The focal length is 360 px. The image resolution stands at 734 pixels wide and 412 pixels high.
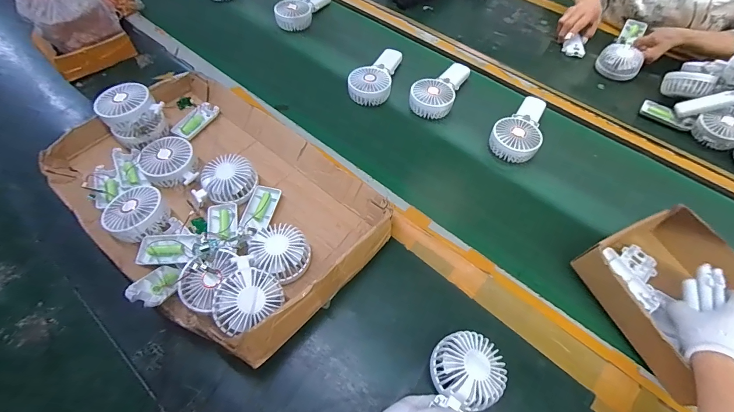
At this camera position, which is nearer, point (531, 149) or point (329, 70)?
point (531, 149)

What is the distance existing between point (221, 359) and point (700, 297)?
24.21 inches

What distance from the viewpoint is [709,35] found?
2.569 feet

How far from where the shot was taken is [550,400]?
452 mm

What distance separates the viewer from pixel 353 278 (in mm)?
517

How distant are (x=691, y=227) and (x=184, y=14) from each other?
3.719 ft

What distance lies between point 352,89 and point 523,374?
1.889 ft

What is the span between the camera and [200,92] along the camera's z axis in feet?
2.347

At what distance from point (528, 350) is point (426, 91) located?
492 millimetres

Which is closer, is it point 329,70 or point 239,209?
point 239,209

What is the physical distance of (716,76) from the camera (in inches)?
28.14

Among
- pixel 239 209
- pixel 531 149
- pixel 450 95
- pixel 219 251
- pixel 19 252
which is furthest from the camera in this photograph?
pixel 19 252

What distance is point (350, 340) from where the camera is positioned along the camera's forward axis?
49.5 centimetres

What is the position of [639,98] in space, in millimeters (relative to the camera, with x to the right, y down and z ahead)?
(585, -230, 770)

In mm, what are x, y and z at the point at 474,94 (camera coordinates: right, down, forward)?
(230, -239, 770)

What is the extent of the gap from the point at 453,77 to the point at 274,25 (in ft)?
1.522

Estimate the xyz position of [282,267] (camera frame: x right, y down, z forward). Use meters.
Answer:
(-0.119, 0.086, 0.505)

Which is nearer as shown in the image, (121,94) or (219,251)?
(219,251)

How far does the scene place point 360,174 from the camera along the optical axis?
0.635 metres

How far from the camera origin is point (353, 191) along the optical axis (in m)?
0.588

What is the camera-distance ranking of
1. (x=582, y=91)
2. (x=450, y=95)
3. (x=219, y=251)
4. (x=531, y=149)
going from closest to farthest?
1. (x=219, y=251)
2. (x=531, y=149)
3. (x=450, y=95)
4. (x=582, y=91)

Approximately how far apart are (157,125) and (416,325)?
0.552 metres

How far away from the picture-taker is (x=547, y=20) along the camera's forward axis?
3.098 ft
